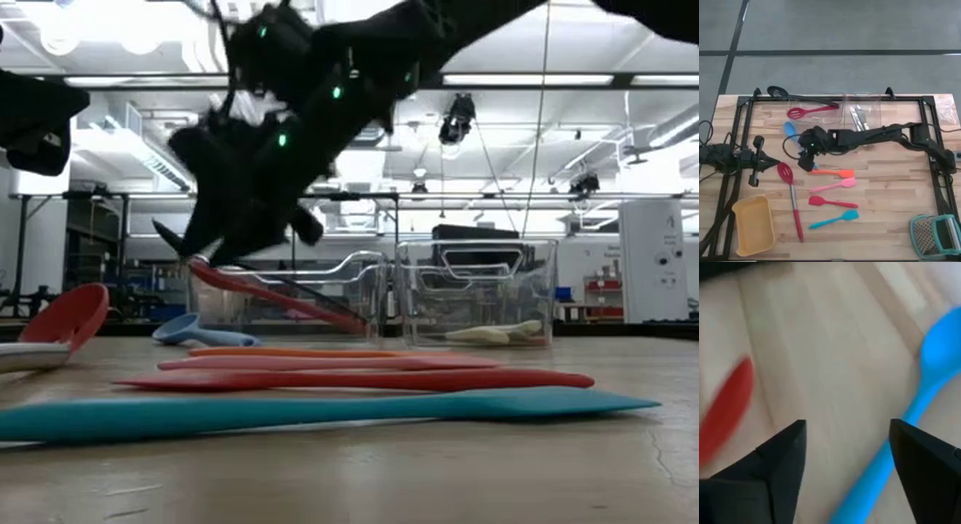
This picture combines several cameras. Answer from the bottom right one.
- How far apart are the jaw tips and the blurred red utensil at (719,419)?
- 125 millimetres.
